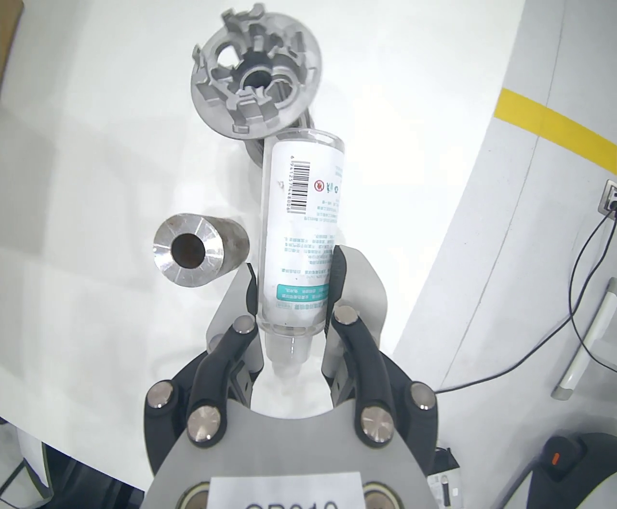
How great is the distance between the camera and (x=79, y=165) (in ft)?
0.52

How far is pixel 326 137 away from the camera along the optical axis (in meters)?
0.10

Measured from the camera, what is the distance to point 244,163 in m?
0.16

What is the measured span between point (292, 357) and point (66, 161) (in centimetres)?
21.3

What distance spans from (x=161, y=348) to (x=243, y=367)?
141 mm

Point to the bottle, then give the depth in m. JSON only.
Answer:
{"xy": [301, 227], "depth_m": 0.096}

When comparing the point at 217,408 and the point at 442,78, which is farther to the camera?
the point at 442,78

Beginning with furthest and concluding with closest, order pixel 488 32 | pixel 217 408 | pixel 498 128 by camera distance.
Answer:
pixel 498 128, pixel 488 32, pixel 217 408

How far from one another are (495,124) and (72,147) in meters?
0.94

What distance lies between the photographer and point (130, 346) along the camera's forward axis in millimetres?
179

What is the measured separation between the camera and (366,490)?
0.156ft

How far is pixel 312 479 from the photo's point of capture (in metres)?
0.05

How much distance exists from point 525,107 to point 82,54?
3.389ft

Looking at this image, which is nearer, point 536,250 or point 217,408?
point 217,408

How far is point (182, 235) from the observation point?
11.9 centimetres

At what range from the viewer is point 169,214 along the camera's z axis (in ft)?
0.53

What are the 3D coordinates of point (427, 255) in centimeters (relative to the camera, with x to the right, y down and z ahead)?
(8.4, 0.3, 16.2)

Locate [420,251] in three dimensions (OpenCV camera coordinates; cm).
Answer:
(7.9, 0.0, 16.1)
